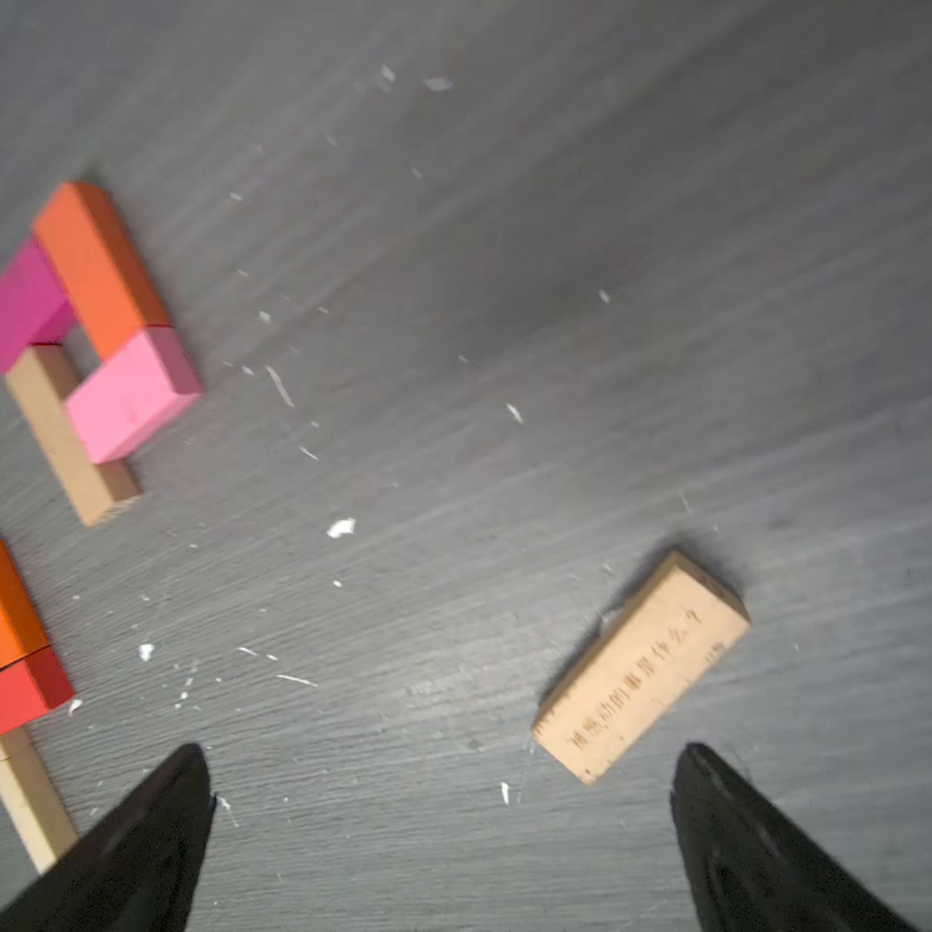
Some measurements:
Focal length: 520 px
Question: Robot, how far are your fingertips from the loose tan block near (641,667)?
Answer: 9 centimeters

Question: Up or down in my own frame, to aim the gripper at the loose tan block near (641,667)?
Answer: down

